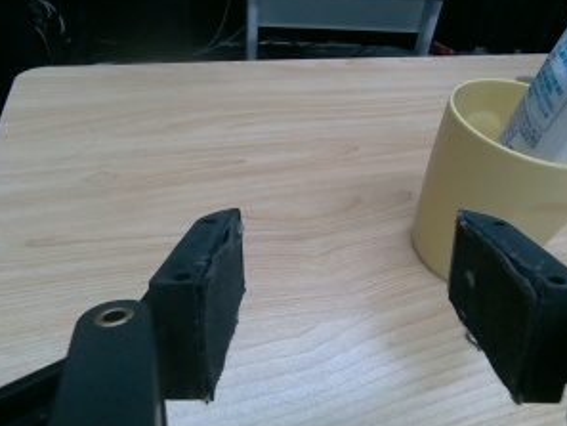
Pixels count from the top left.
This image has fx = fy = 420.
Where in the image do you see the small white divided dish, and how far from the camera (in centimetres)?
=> There isn't a small white divided dish in this view.
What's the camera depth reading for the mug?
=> 19 cm
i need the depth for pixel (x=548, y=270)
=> 7 cm
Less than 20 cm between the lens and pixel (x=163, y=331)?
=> yes
